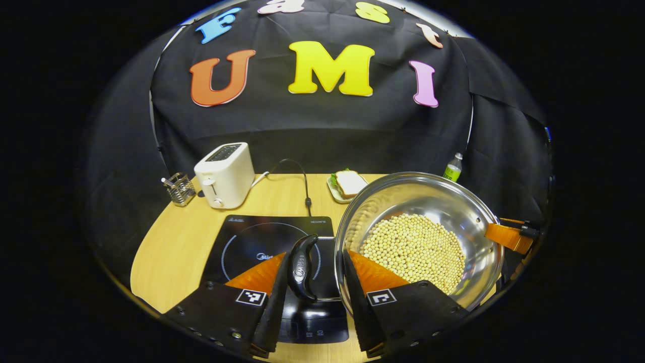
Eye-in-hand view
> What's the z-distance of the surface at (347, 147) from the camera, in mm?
707
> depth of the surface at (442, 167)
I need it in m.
0.851
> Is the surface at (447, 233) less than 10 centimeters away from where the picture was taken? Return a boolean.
false
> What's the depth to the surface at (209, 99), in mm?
470
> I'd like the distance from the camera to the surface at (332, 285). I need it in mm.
223
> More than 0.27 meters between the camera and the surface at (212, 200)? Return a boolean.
true
